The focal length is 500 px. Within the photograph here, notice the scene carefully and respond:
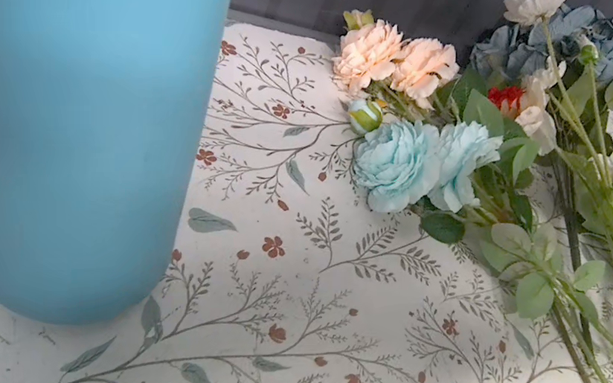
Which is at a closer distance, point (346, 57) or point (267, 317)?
point (267, 317)

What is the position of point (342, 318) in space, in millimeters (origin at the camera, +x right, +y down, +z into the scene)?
(26, 80, 331)

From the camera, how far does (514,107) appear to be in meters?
0.463

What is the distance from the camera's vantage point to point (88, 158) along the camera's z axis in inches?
7.25

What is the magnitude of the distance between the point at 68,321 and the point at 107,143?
121 millimetres

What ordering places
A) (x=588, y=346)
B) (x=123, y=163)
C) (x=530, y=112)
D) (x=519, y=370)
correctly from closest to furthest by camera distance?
(x=123, y=163)
(x=519, y=370)
(x=588, y=346)
(x=530, y=112)

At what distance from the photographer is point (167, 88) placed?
17.7 cm

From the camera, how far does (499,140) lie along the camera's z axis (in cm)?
41.2

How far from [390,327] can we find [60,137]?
24.2 cm

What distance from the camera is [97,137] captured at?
17.8cm

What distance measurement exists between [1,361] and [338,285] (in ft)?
0.635

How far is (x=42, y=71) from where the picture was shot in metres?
0.161

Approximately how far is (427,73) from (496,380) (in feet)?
0.865

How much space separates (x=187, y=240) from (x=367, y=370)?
0.454 feet

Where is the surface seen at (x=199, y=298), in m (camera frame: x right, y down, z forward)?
(-0.062, 0.061, 0.303)

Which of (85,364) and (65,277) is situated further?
(85,364)

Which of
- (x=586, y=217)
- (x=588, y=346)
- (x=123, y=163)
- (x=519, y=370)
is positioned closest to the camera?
(x=123, y=163)

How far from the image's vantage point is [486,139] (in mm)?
404

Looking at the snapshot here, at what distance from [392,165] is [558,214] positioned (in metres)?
0.240

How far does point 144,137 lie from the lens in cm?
18.6

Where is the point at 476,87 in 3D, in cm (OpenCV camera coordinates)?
(16.3, -9.1, 46.6)

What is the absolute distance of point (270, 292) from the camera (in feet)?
1.061

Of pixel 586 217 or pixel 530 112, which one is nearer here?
pixel 530 112
